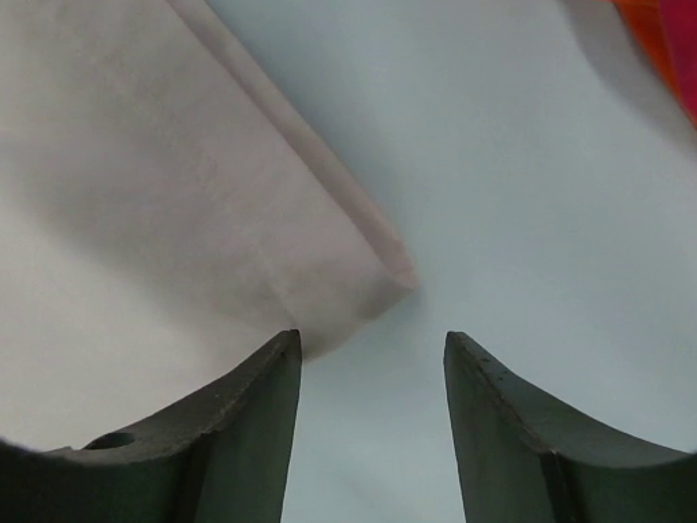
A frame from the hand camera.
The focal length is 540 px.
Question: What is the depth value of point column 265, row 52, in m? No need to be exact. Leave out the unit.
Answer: 0.14

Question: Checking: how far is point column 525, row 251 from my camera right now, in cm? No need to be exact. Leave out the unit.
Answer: 16

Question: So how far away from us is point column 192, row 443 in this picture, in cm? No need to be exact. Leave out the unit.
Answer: 7

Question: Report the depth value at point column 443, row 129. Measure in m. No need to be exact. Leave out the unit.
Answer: 0.14

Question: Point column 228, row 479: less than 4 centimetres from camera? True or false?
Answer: False.

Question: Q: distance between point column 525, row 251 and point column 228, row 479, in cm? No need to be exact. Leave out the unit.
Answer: 11

